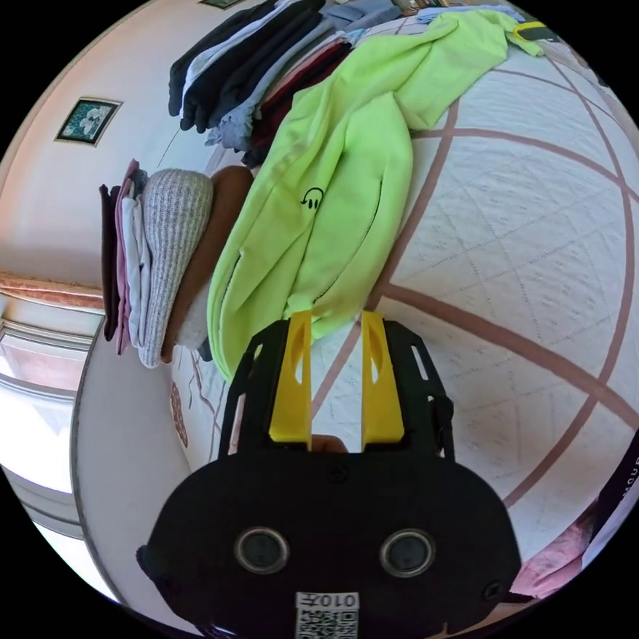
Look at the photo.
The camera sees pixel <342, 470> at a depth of 4.8 centimetres.
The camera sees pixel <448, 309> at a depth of 15.5 centimetres.
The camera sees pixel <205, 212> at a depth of 30.7 centimetres.
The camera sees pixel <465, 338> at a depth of 14.2 centimetres.
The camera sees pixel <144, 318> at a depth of 30.6 centimetres.
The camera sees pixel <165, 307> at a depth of 31.2 centimetres.
